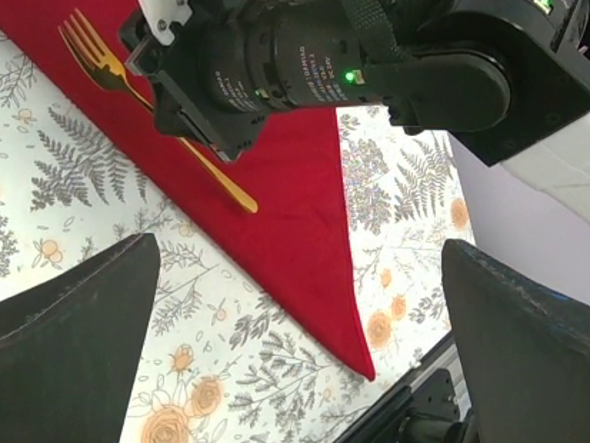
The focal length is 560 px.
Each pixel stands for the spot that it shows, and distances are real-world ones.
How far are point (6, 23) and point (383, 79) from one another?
27.7cm

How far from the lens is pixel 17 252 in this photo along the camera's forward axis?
36.5 centimetres

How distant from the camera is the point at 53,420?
0.093 meters

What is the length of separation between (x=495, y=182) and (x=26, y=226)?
58.6 centimetres

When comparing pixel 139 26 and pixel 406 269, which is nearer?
pixel 139 26

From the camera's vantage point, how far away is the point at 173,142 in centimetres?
44.4

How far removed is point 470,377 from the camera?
128 mm

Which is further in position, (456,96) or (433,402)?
(433,402)

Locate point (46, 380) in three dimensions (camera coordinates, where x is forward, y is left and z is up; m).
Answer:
(0.090, 0.039, -0.025)

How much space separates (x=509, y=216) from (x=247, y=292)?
428 mm

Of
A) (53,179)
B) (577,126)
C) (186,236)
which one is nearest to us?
(577,126)

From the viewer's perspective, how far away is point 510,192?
0.739 meters

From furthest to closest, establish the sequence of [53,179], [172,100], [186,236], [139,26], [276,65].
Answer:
1. [186,236]
2. [53,179]
3. [172,100]
4. [139,26]
5. [276,65]

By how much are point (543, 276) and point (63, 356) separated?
76.1 centimetres

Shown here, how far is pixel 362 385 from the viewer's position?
0.581 m

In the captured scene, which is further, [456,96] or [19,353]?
[456,96]

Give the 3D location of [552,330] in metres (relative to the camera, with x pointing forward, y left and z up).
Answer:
(0.085, -0.039, -0.017)

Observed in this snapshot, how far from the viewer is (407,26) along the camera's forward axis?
22.1cm

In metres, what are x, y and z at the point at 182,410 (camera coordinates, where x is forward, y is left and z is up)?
(0.440, 0.086, -0.144)

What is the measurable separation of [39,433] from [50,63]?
35.0cm

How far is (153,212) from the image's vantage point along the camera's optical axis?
432mm

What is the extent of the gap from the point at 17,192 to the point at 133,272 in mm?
276

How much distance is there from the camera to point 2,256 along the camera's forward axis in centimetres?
35.8
